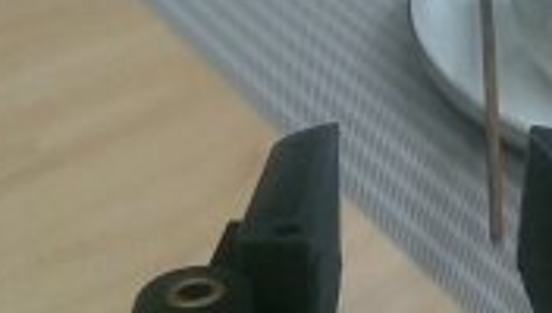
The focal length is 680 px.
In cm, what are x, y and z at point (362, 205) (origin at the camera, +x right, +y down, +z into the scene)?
(3.7, 2.0, 28.5)

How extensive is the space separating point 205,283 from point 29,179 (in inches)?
9.45

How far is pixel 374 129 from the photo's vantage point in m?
0.316

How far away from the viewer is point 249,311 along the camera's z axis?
0.218 feet

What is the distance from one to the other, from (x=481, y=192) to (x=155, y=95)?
157 mm

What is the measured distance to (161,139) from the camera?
31.0cm

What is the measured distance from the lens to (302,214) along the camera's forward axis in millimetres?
77

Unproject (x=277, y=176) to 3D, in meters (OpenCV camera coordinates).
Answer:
(0.001, 0.003, 0.087)

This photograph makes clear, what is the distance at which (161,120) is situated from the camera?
319 mm

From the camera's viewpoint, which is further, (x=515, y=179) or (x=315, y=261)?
(x=515, y=179)

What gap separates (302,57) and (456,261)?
139 millimetres

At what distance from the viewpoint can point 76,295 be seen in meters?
0.255

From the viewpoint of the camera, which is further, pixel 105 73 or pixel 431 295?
pixel 105 73

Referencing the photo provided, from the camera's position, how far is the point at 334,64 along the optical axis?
348 mm

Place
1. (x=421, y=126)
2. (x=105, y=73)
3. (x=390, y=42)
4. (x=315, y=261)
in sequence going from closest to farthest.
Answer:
(x=315, y=261) < (x=421, y=126) < (x=105, y=73) < (x=390, y=42)

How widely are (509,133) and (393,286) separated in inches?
3.30

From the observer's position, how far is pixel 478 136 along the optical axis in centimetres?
31.4

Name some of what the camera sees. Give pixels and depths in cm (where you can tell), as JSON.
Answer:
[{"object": "white saucer", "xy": [459, 23], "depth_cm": 36.1}, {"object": "striped grey placemat", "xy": [305, 7], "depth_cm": 38.2}, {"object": "single chopstick", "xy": [487, 70]}]
